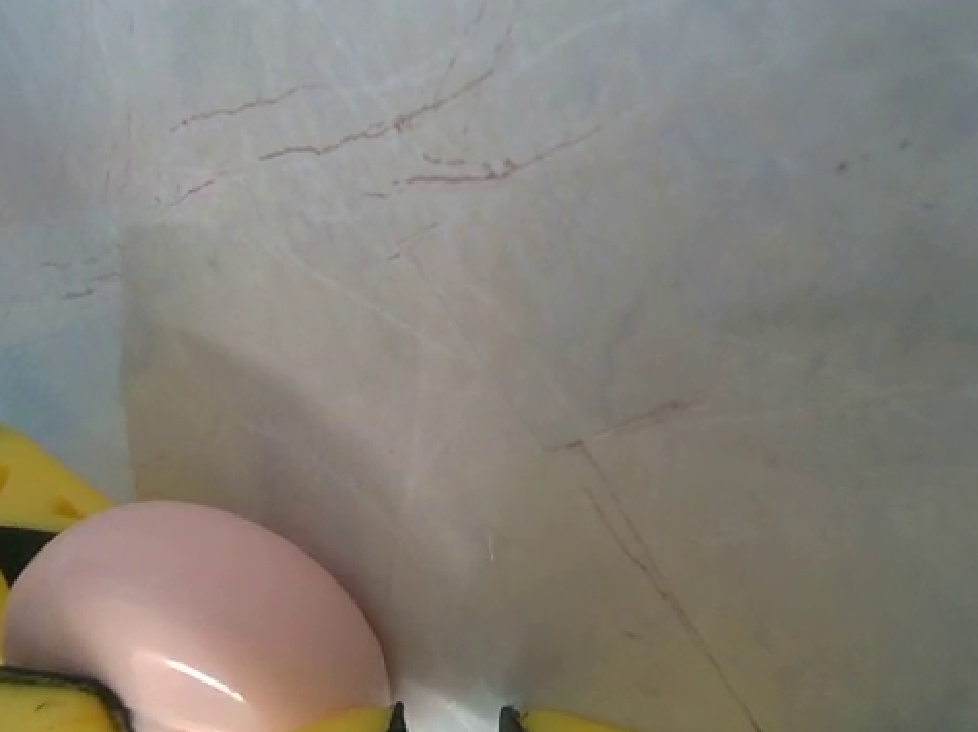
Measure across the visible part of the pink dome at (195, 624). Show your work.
Actual size ≈ 3.3 cm
Edge pixels: (56, 669), (335, 579)
Size in pixels = √((335 - 56)² + (669 - 579)²) = 293 px
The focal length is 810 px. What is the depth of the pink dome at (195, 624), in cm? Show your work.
Depth = focal length × actual size / size in pixels = 810 × 3.3 / 293 = 9.1 cm
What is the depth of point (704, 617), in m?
0.069
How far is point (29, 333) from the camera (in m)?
0.131
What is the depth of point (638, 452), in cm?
6.7
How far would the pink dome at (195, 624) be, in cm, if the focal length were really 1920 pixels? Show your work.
Depth = focal length × actual size / size in pixels = 1920 × 3.3 / 293 = 21.6 cm
